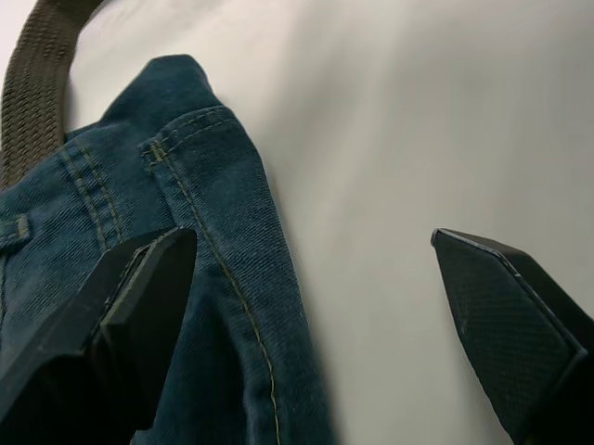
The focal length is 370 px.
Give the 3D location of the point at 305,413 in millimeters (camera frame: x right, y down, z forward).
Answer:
(2, 49, 94)

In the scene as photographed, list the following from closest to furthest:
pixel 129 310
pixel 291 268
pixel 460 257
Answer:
pixel 129 310 → pixel 460 257 → pixel 291 268

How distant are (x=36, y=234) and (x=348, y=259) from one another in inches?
4.44

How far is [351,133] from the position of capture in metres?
0.142

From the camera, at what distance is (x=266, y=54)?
0.168 metres

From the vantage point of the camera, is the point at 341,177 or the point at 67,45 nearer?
the point at 341,177

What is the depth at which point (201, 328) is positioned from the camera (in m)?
0.104

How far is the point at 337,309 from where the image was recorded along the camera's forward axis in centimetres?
11.0

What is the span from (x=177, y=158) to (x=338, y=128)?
62 mm

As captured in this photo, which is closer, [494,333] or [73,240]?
[494,333]

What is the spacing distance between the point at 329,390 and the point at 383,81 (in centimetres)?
11.9

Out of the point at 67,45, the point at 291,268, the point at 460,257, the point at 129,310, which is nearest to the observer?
the point at 129,310

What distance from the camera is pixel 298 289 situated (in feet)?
0.388

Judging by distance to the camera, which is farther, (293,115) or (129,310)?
(293,115)

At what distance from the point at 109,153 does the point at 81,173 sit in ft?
0.041

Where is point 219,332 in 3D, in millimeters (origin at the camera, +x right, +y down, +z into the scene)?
(-22, 31, 104)

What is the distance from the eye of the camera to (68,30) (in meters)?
0.222

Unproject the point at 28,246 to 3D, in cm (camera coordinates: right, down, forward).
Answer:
(-9.8, 0.9, 13.2)

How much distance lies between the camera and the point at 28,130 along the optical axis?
18.1cm

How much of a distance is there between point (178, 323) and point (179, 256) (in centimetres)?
1.5

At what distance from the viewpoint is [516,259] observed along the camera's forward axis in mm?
71

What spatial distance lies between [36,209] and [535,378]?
160 mm

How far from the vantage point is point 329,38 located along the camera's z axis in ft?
0.535
